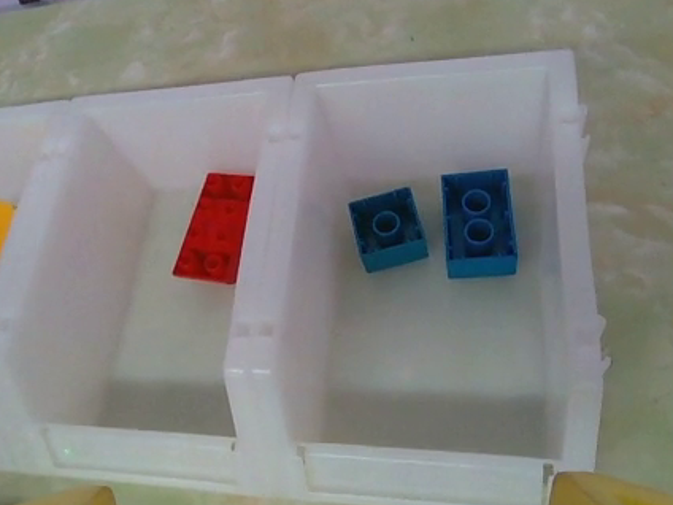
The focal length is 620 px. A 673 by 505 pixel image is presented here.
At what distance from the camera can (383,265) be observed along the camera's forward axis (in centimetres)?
30.8

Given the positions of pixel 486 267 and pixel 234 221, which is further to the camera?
pixel 234 221

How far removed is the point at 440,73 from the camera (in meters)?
0.268

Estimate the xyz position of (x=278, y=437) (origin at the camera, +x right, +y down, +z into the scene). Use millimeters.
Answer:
(-23, 72, 238)

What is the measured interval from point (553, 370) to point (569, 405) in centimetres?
5.2

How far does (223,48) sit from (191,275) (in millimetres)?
182

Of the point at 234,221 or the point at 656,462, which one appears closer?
the point at 656,462

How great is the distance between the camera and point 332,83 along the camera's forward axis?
0.913 feet

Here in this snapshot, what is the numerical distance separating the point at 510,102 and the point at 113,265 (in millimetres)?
218

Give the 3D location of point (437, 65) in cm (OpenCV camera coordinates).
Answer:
(4.4, -8.1, 27.0)

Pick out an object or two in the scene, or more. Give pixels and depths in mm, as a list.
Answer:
- containers (278,186): 262 mm
- red brick (216,226): 329 mm

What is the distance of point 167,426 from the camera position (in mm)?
307

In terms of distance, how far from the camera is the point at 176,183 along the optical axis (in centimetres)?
36.3

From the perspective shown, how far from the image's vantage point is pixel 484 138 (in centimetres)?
29.8

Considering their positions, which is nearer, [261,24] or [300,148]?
[300,148]

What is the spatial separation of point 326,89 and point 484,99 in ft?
0.231

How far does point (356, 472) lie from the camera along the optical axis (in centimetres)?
23.8

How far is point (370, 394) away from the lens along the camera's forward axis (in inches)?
11.41
